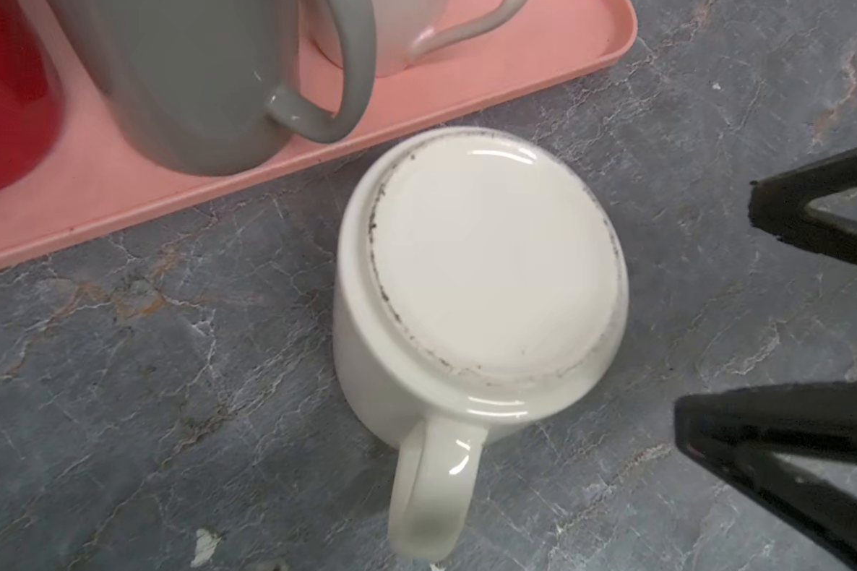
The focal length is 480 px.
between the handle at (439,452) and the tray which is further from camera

the tray

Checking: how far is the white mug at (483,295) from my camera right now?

approx. 12.4 centimetres

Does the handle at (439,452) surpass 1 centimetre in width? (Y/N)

Y

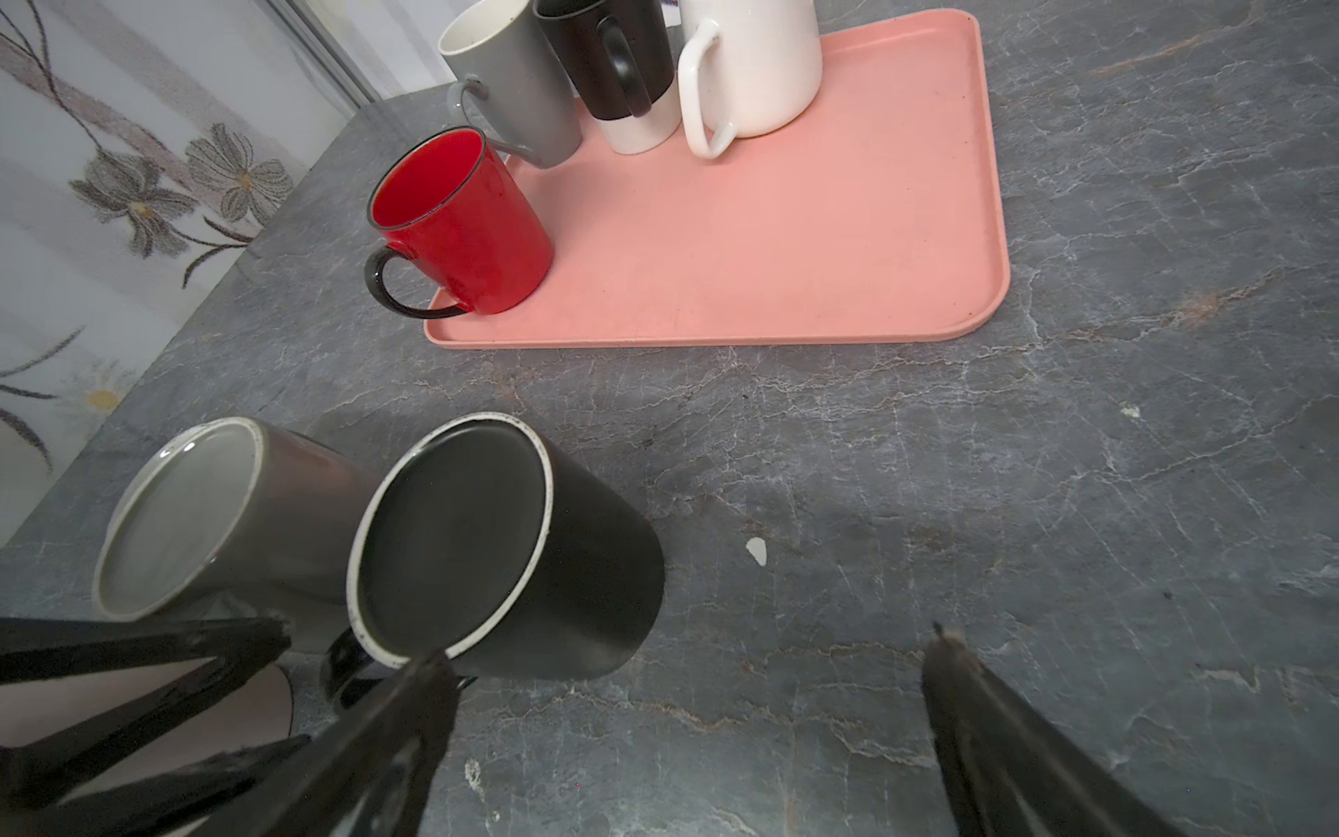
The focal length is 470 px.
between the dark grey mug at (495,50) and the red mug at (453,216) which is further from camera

the dark grey mug

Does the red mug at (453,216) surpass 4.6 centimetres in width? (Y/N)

Y

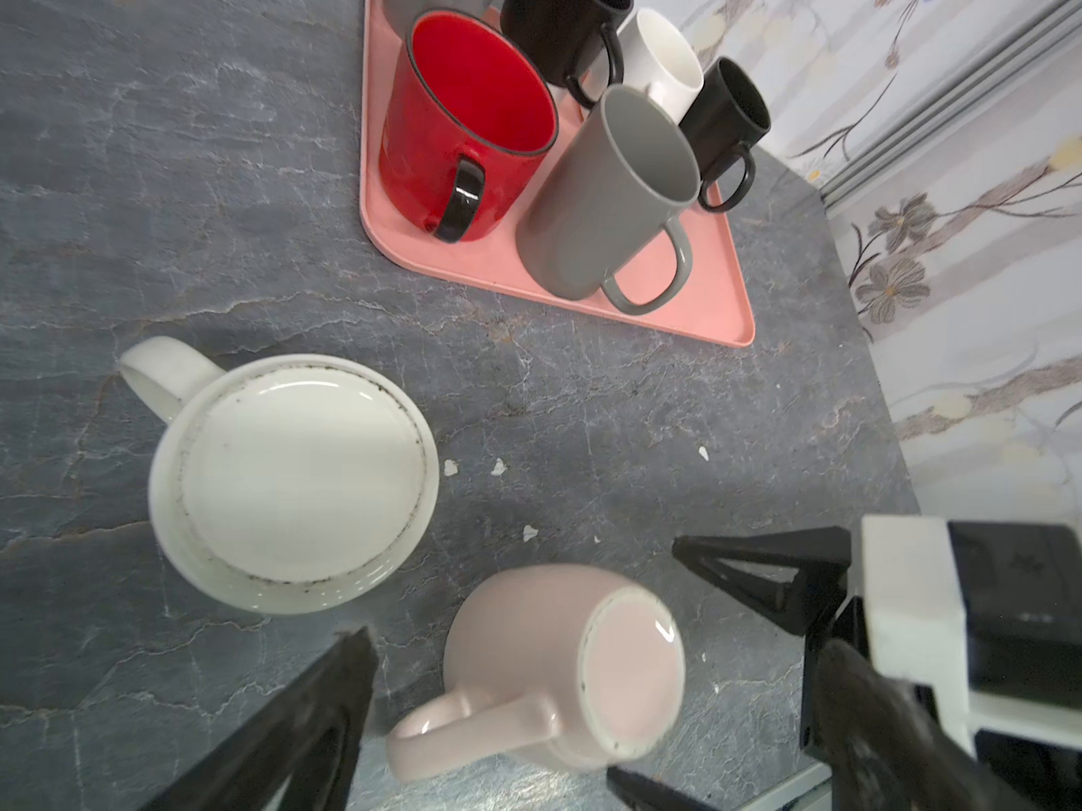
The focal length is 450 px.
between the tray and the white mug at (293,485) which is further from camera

the tray

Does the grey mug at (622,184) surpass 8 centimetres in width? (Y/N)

Y

